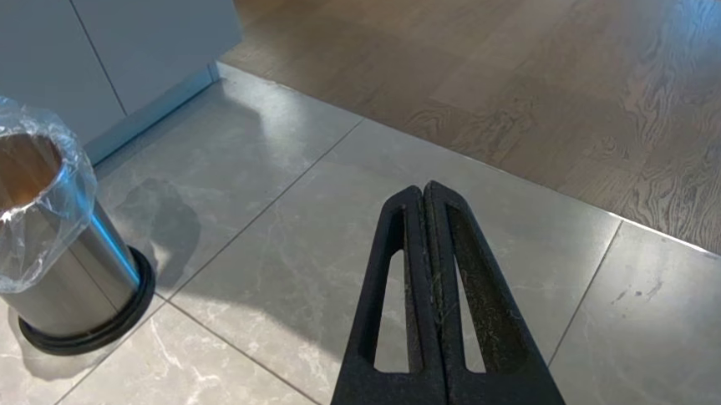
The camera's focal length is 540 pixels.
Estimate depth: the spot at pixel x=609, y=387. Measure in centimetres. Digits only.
76.4
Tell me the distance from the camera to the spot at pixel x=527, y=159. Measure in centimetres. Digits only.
111.7
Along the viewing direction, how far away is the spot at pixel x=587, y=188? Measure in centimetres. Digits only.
104.8
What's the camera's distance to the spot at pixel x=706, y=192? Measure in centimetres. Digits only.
102.4
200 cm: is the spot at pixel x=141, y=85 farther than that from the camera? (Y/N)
N
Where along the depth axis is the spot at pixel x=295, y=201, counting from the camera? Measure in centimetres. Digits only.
107.2
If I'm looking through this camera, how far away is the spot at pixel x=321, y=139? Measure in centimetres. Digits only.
119.5
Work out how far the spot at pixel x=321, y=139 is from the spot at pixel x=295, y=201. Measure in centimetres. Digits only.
18.9
